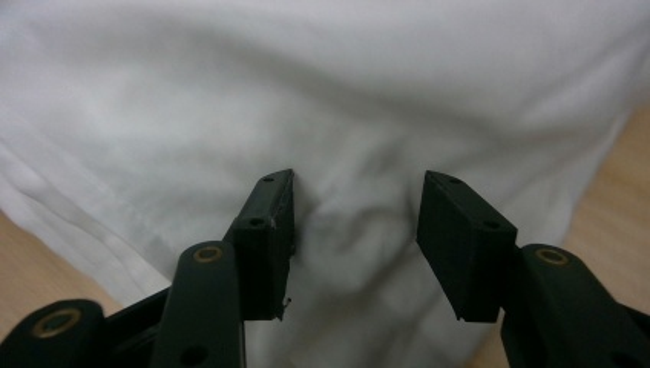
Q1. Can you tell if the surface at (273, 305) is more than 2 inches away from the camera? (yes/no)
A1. yes

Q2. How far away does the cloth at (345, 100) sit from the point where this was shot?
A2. 4.8 inches

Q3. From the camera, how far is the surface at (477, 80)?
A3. 5.1 inches

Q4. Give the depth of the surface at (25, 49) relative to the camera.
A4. 5.7 inches

